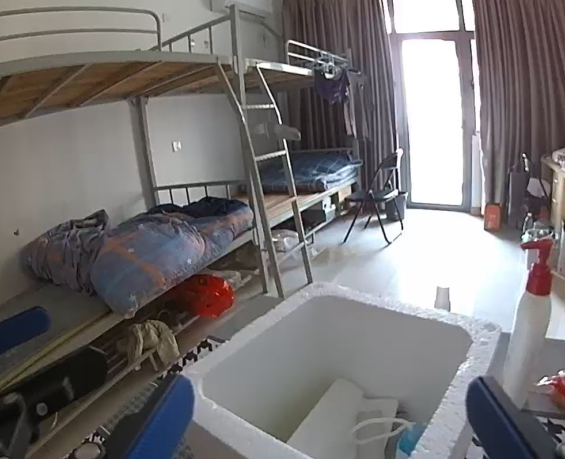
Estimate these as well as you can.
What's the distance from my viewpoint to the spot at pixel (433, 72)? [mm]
Roughly 3275 millimeters from the viewpoint.
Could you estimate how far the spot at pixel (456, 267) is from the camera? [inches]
90 inches, roughly.
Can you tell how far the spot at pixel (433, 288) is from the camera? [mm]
The depth is 2045 millimeters.
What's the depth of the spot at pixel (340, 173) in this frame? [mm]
About 3361 millimeters.
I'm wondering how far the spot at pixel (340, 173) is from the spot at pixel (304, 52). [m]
About 1.22 meters apart.
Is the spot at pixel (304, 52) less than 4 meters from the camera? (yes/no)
yes
